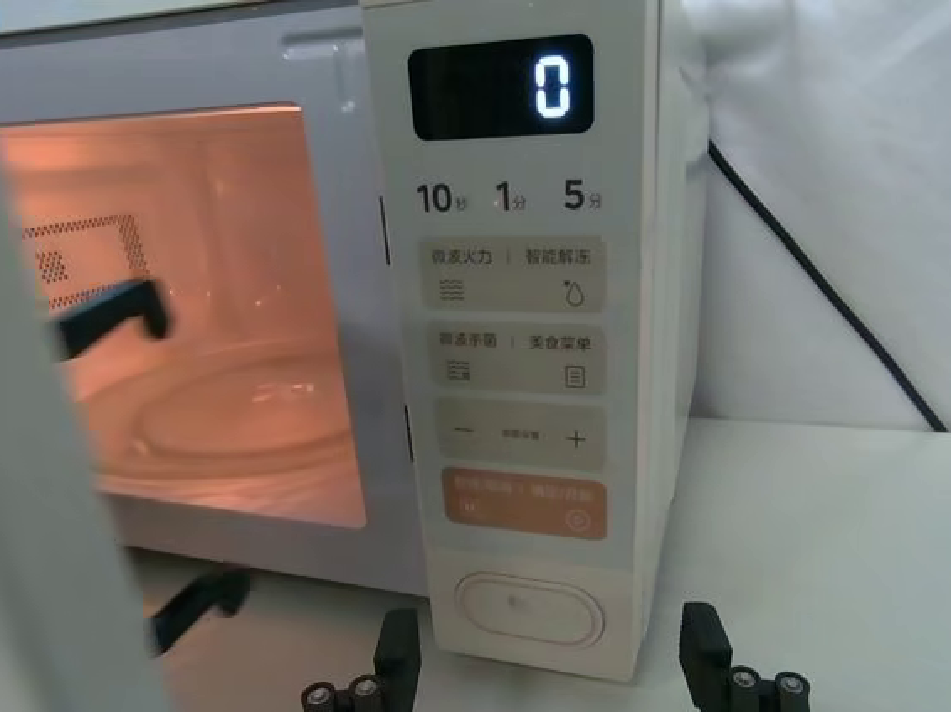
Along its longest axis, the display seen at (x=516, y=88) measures 5.2 centimetres.
